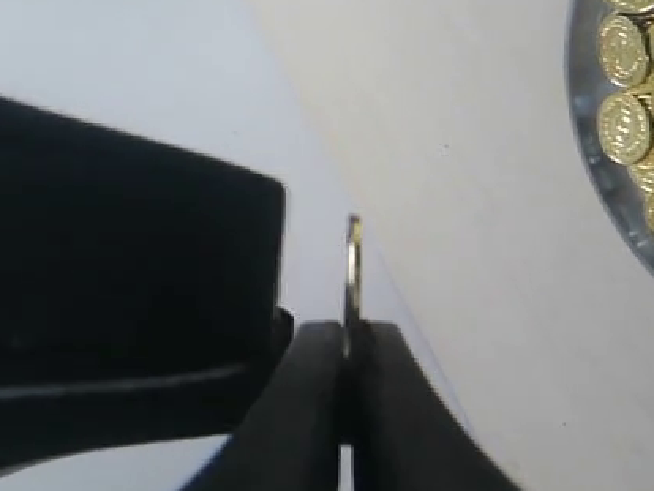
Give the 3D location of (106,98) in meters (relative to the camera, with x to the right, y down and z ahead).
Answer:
(-0.233, -0.156, 0.821)

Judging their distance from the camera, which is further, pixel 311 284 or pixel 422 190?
pixel 311 284

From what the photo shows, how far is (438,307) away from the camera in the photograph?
677 mm

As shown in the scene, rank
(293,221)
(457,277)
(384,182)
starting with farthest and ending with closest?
1. (293,221)
2. (384,182)
3. (457,277)

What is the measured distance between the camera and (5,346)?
0.101 metres

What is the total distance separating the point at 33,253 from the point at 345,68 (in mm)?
628

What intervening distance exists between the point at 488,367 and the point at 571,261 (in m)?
0.179

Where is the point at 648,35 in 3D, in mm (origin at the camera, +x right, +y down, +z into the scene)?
(143, -93, 338)

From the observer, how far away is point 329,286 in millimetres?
753

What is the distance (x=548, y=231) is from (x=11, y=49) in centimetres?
62.6

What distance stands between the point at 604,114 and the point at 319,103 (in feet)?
1.482

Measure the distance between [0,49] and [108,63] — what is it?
0.362ft

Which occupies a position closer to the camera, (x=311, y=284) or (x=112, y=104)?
(x=311, y=284)

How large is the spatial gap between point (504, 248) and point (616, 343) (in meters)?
0.110

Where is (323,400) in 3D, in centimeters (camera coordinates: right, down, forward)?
(0.0, 1.8, 9.3)

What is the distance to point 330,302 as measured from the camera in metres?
0.745

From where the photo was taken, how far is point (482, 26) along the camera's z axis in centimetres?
46.9

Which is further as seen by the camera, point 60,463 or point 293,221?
point 293,221

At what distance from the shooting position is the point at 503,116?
48.2cm

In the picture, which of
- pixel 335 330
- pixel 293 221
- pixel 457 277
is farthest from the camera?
pixel 293 221

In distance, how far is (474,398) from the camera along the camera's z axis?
66.5cm

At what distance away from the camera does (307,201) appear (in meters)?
0.796

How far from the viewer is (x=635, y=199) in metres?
0.377
